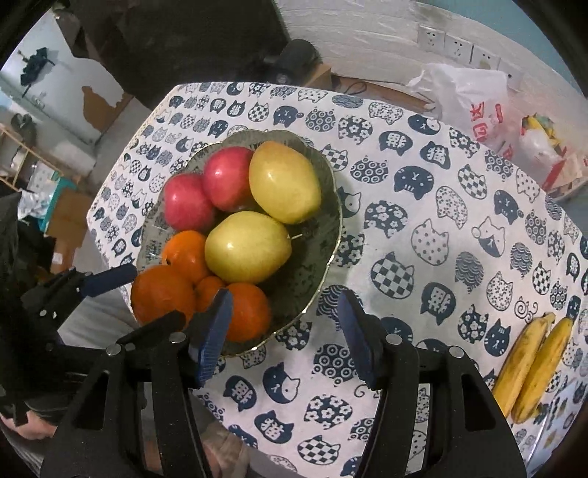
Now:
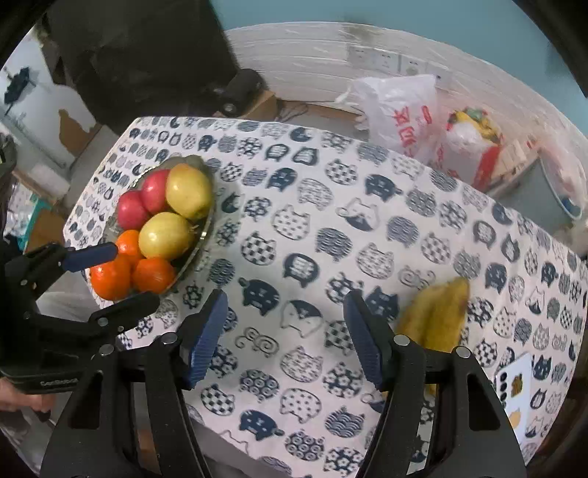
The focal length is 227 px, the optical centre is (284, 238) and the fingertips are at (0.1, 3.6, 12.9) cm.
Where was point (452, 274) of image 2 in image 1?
[548, 305]
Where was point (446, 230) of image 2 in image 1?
[550, 261]
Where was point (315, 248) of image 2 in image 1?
[454, 276]
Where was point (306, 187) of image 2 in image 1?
[444, 197]
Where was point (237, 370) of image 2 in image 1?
[350, 420]
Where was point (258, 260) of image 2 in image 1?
[395, 292]
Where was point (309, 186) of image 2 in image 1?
[447, 196]
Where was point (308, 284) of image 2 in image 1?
[443, 320]
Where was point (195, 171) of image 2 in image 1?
[299, 156]
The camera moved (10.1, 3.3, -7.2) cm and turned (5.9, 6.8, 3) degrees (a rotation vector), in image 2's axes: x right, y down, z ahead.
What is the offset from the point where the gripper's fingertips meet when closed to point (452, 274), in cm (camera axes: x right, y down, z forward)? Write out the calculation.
In image 1: (548, 305)
Lens distortion: too large to triangulate
Depth by eye ≈ 20.7 cm
Right of the camera ≈ 19.4 cm
Down from the camera ≈ 4.2 cm
Offset = (right, down, depth) - fingertips = (19.4, 4.2, 20.7) - (0.1, 3.6, 12.9) = (19.3, 0.6, 7.8) cm
Is that point where the fingertips would close? no
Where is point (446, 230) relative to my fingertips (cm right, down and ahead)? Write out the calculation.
In image 1: (550, 261)
Lens distortion: too large to triangulate
Depth by eye ≈ 22.0 cm
Right of the camera ≈ 19.4 cm
Down from the camera ≈ -0.9 cm
Offset = (right, down, depth) - fingertips = (19.4, -0.9, 22.0) - (0.1, 3.6, 12.9) = (19.3, -4.5, 9.1) cm
Is that point where the fingertips would close? no
